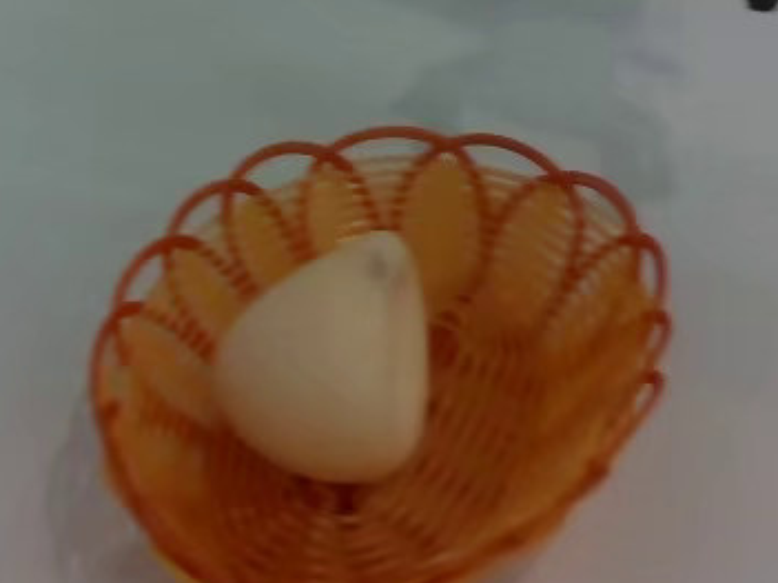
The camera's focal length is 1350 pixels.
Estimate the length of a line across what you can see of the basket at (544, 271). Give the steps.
Actual size ≈ 14.6 cm
Opposite edges: (98, 422), (667, 319)
Size in pixels = √((667 − 98)² + (422 − 319)²) = 578 px
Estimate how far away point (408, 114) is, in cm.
50.5
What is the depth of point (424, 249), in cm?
40.0
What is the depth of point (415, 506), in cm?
33.8
